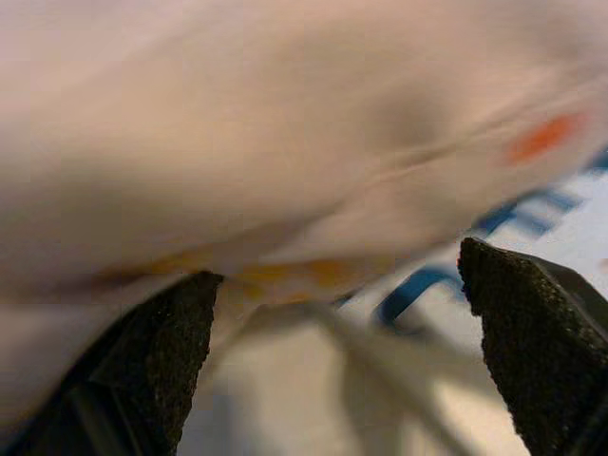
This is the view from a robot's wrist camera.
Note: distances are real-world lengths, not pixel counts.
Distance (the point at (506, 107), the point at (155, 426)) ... 8.9 cm.
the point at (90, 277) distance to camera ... 6.6 cm.
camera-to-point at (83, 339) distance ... 6.5 cm.
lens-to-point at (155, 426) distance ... 6.8 cm.
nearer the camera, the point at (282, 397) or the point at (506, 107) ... The point at (506, 107).
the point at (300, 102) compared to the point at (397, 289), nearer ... The point at (300, 102).
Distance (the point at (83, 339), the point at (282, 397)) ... 8.2 cm.
